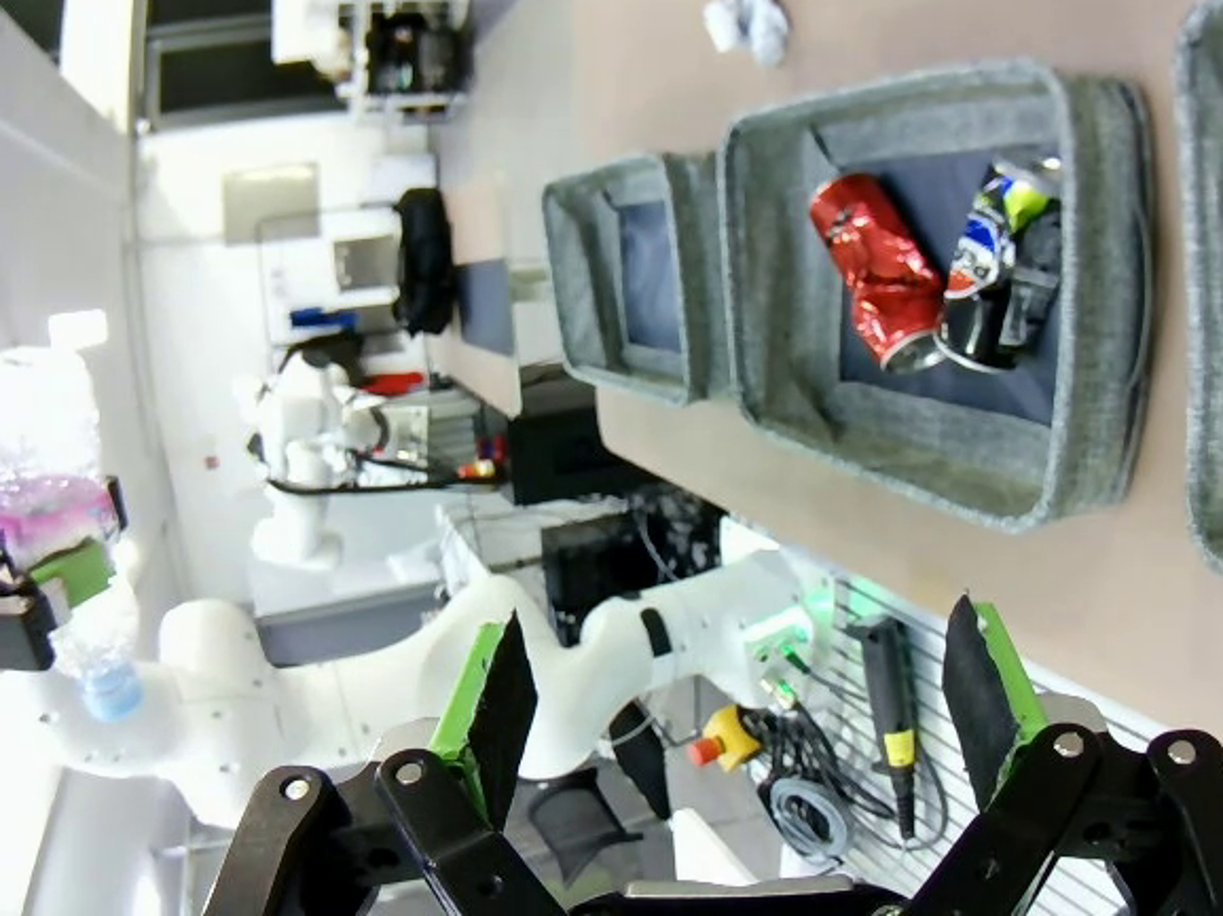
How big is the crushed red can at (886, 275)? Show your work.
True size ≈ 12.8 cm
Endpoints: (848, 176), (921, 366)
Size in pixels = √((921 − 848)² + (366 − 176)²) = 204 px
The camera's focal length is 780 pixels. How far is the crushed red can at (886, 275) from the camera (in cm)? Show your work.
Distance = focal length × true size / size in pixels = 780 × 12.8 / 204 = 48.9 cm
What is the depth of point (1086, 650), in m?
0.399
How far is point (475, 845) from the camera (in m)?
0.089
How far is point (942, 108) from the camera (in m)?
0.420
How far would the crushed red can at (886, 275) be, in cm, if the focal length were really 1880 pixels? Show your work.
Distance = focal length × true size / size in pixels = 1880 × 12.8 / 204 = 118.0 cm
